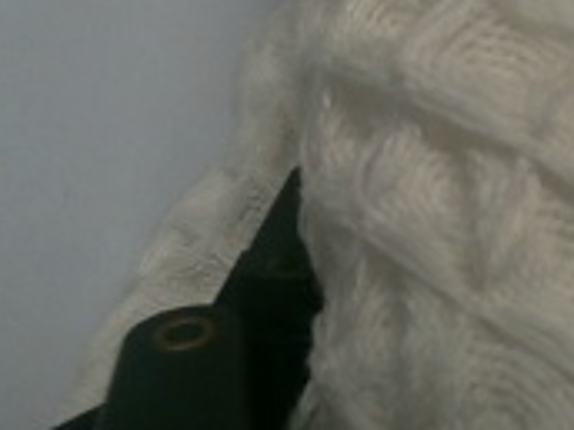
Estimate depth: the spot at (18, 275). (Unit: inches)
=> 4.9
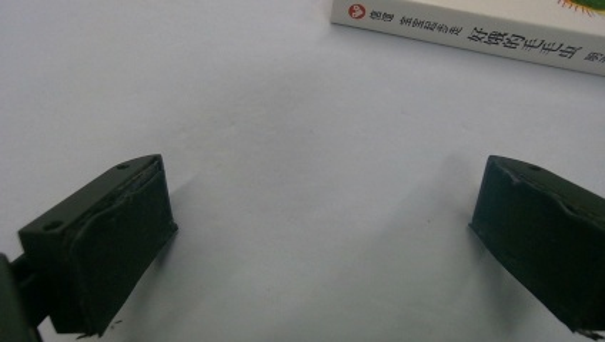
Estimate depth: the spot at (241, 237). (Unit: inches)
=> 3.7
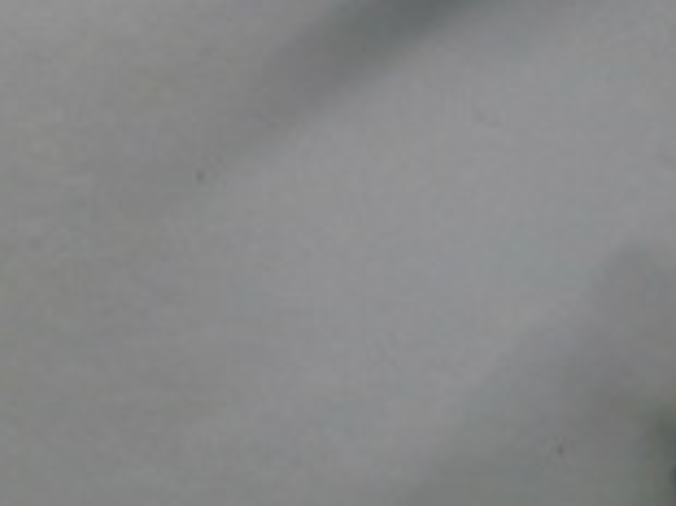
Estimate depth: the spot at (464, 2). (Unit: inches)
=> 5.0
